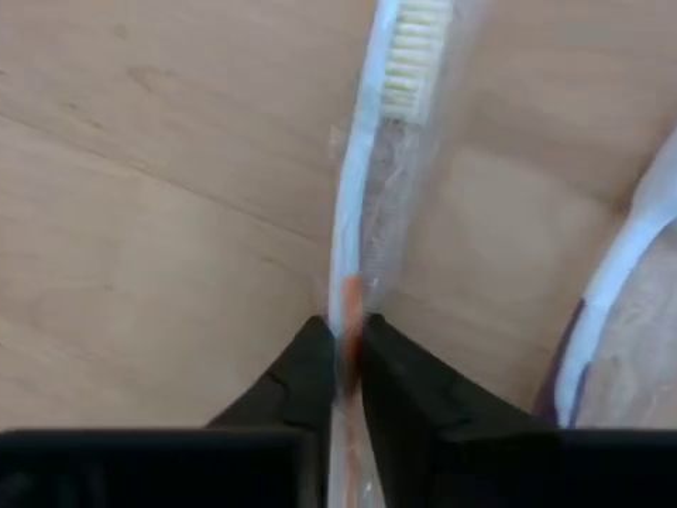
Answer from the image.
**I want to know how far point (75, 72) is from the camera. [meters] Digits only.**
0.095

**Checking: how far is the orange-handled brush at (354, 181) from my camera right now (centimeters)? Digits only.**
9.2

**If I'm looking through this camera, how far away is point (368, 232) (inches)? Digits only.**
3.8

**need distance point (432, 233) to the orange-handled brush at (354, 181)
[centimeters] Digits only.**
2.1

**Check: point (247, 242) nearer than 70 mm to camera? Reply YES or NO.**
NO.

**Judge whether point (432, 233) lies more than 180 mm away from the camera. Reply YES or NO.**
NO.

